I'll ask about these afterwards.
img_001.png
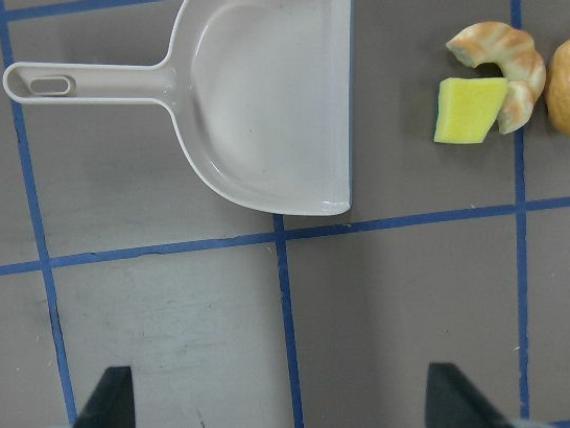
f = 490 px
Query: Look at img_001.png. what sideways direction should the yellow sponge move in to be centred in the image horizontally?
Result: left
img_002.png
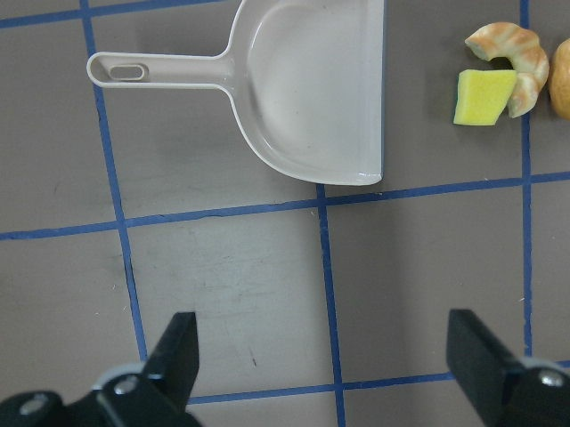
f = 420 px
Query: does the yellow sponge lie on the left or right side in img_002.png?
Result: right
